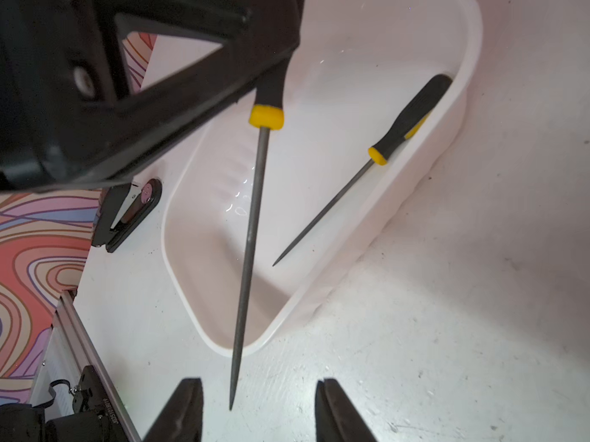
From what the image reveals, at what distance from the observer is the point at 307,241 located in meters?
0.247

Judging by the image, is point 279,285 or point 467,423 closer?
point 467,423

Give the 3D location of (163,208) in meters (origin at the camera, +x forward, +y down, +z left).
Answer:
(0.392, -0.016, 0.190)

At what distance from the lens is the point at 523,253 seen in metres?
0.174

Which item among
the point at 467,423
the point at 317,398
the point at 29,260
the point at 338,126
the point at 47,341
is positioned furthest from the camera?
the point at 47,341

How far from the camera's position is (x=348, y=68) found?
0.842ft

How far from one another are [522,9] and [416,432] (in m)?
0.256

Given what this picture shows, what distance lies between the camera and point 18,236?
436mm

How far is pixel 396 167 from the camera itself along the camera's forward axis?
0.159m

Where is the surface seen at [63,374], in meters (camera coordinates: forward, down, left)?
(0.452, 0.253, 0.409)

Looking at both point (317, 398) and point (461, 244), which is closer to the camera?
point (317, 398)

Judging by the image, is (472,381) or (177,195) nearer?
(472,381)

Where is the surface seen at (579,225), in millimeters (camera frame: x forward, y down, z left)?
(165, 3, -146)

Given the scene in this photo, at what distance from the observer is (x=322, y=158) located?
25.5cm

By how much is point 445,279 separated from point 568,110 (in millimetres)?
108

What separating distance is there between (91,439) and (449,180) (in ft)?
1.551

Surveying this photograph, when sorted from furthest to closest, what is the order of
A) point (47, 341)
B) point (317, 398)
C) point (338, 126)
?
1. point (47, 341)
2. point (338, 126)
3. point (317, 398)

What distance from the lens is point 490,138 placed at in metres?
0.195

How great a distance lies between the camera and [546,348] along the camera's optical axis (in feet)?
0.525

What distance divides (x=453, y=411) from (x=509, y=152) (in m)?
0.147

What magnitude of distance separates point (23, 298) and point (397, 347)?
0.629m

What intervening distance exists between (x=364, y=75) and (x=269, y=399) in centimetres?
26.5

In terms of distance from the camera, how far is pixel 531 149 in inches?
7.20
